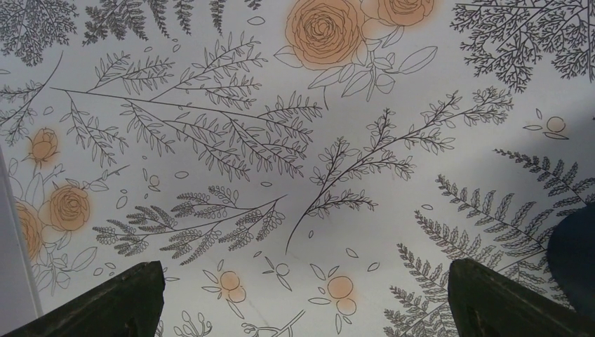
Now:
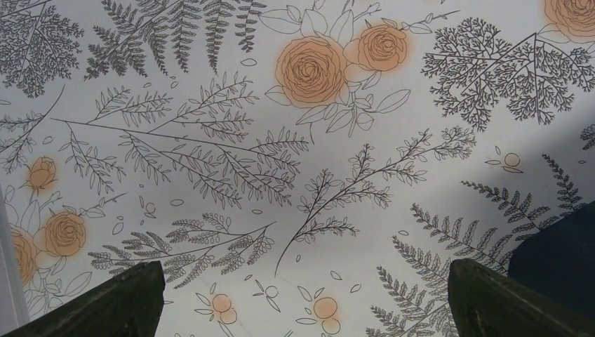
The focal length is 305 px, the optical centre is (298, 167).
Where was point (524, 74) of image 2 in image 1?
[575, 23]
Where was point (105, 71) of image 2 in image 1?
[104, 36]
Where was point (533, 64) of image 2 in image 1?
[586, 12]
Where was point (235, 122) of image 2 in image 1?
[242, 87]
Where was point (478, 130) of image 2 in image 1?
[516, 91]
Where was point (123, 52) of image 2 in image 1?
[121, 14]
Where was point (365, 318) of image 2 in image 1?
[384, 299]
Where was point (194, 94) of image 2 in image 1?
[197, 58]
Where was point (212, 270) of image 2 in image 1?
[219, 246]
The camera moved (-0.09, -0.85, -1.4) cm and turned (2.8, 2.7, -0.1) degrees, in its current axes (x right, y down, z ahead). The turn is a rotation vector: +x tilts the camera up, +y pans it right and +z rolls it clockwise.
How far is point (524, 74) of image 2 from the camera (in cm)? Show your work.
Match in image 1: (575, 23)
Lens distortion: small
With the camera's turn undone = (575, 23) rotated by (-2.8, -2.7, 0.1) degrees = (545, 47)
Parallax in y = 47 - 74 = -27 px
Pixels from centre = 47 - 167 = -120 px
Depth = (focal length * move down - pixels from centre * move ahead) / parallax = (305 * (-0.85) - (-120) * (-1.4)) / (-27) = (-259.25 - 168) / (-27) = -427.25 / (-27) = 15.8 cm
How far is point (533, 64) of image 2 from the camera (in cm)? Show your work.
Match in image 1: (586, 12)
Lens distortion: small
With the camera's turn undone = (586, 12) rotated by (-2.8, -2.7, 0.1) degrees = (554, 37)
Parallax in y = 37 - 64 = -27 px
Pixels from centre = 37 - 167 = -130 px
Depth = (focal length * move down - pixels from centre * move ahead) / parallax = (305 * (-0.85) - (-130) * (-1.4)) / (-27) = (-259.25 - 182) / (-27) = -441.25 / (-27) = 16.3 cm
